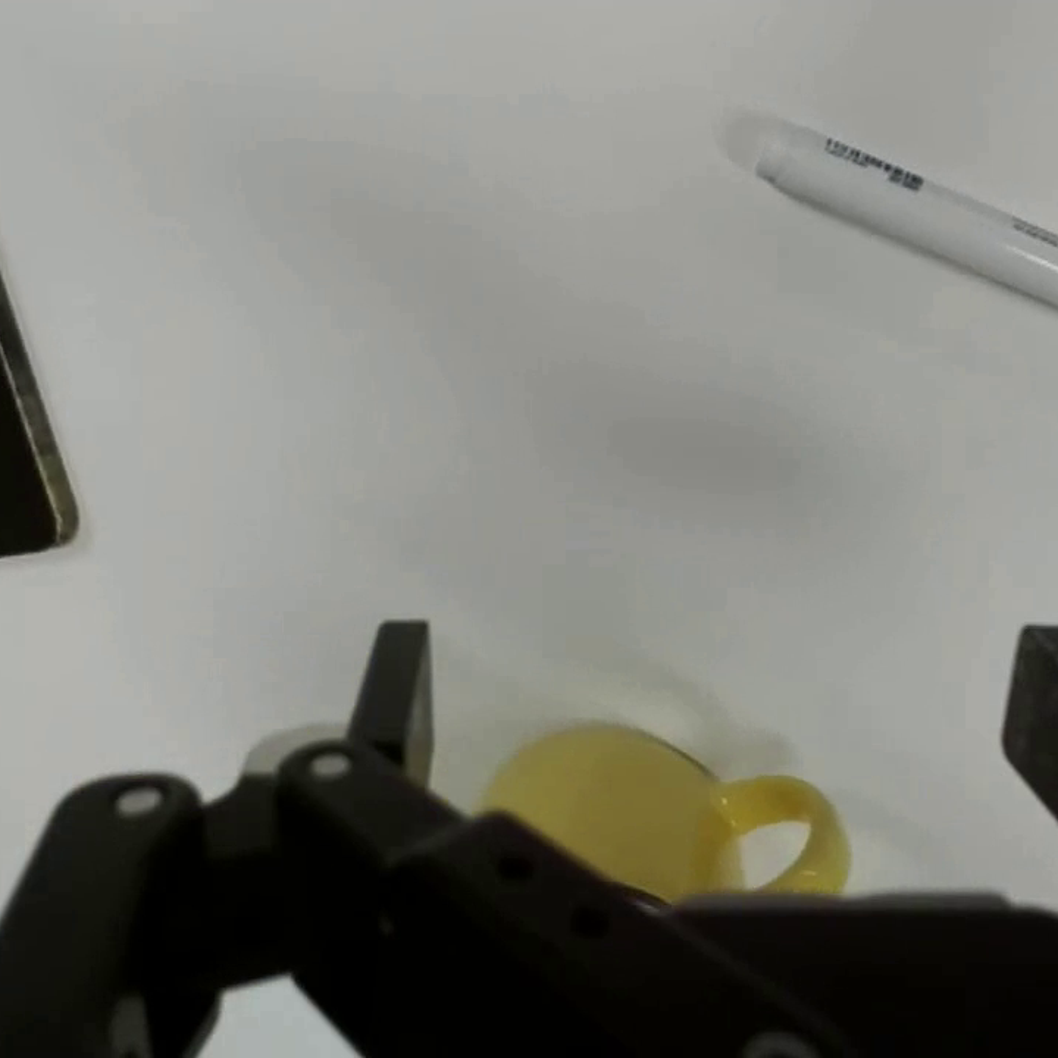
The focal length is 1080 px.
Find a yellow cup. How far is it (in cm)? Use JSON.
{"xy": [600, 783], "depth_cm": 30.8}
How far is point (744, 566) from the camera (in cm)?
32.0
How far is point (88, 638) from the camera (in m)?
0.370
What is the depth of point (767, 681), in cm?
33.1
